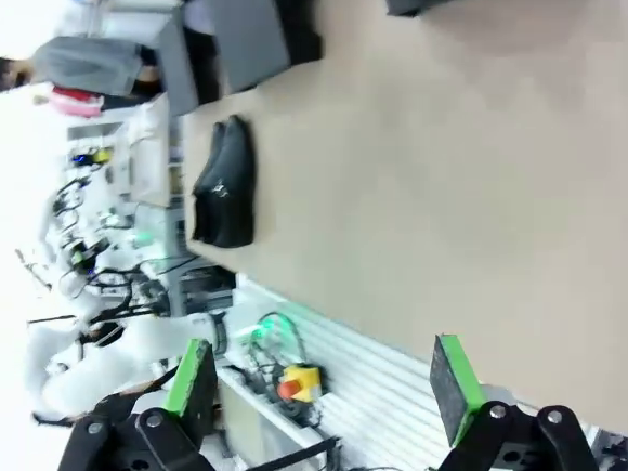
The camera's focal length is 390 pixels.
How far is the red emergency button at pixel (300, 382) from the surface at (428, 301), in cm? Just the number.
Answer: 50.7
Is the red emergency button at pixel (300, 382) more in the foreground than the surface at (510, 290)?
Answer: no
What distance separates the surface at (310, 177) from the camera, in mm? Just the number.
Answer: 615
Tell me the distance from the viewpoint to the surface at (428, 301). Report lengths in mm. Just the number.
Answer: 444
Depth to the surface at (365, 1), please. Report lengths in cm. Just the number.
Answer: 47.2
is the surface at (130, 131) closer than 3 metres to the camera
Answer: yes
